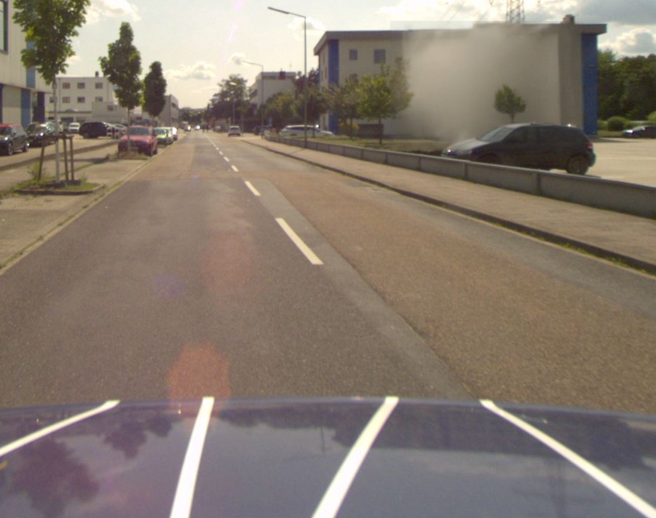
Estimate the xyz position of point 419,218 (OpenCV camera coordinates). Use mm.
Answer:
(1586, -797, 10655)

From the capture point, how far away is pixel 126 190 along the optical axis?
13.4m

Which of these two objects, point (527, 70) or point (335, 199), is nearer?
point (335, 199)

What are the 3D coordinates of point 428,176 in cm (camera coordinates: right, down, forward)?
(282, -246, 1677)

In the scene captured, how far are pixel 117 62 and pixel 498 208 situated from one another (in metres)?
19.2

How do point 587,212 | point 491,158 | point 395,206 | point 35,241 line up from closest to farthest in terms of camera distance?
point 35,241 → point 587,212 → point 395,206 → point 491,158

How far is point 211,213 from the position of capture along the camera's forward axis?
9.96 meters

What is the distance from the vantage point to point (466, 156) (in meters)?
16.7

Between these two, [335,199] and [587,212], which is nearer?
[587,212]

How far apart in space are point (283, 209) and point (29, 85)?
29542 mm

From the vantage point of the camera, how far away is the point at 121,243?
24.4ft

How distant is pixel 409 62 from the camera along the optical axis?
6495 centimetres

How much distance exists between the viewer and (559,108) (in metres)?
68.0

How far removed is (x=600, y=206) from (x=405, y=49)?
195 feet

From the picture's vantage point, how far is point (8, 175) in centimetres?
1504

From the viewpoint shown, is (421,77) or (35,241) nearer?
(35,241)

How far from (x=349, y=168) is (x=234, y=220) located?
11.3m

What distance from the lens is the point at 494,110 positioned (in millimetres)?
67887

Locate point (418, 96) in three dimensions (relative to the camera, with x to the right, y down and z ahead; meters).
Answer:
(10.60, -19.32, 66.12)

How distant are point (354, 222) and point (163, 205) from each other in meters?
4.14

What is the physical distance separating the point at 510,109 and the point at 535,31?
370 inches

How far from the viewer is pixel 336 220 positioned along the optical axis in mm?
9664

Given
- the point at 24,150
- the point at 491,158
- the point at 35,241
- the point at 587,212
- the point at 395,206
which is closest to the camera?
the point at 35,241
